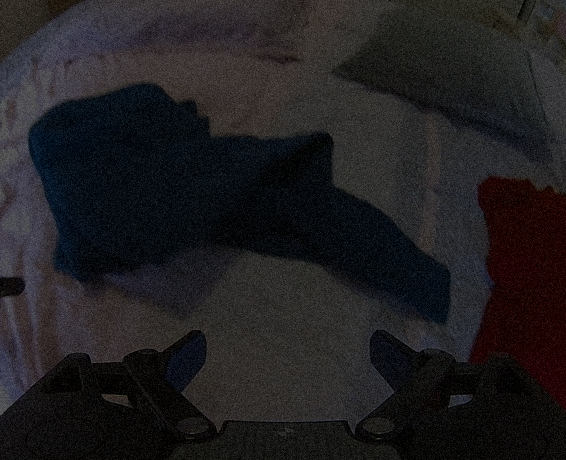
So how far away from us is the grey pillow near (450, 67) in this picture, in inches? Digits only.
19.3
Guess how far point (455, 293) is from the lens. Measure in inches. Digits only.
13.2
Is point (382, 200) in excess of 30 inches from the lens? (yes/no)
no
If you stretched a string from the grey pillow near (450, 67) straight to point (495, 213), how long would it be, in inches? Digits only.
12.1
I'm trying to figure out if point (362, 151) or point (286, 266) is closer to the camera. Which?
point (286, 266)
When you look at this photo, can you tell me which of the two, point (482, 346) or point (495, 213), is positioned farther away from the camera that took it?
point (495, 213)
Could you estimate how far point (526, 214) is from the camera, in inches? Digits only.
13.9
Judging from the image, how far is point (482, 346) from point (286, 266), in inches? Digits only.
9.7
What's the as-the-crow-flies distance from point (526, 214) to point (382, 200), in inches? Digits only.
8.7
